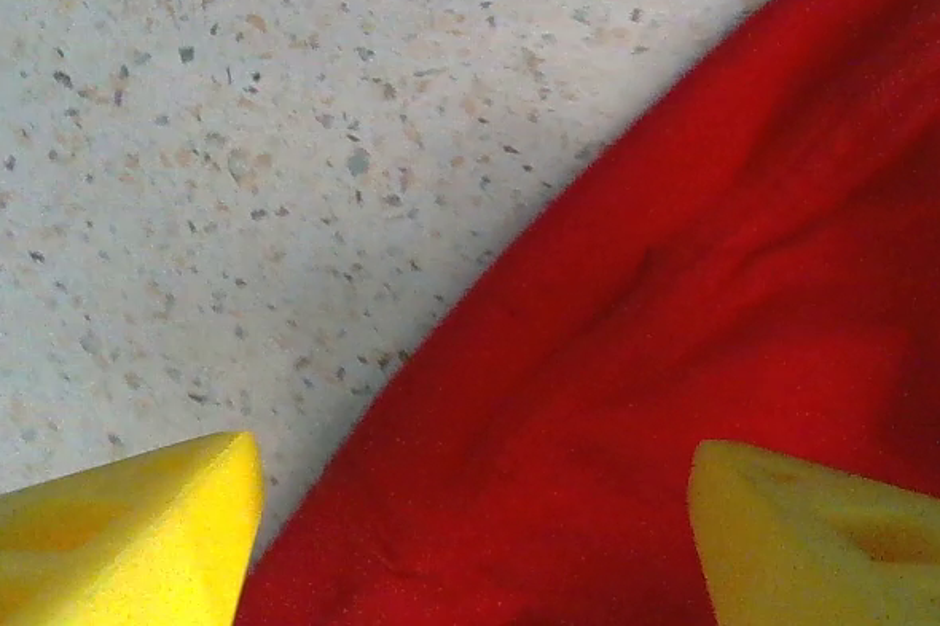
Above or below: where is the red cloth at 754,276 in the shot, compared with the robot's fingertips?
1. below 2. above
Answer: 2.
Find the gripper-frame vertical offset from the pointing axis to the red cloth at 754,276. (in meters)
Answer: Up by 0.016 meters.
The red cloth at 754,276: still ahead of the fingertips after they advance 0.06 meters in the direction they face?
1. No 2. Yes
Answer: 1.
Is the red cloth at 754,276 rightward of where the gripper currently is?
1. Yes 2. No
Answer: 1.
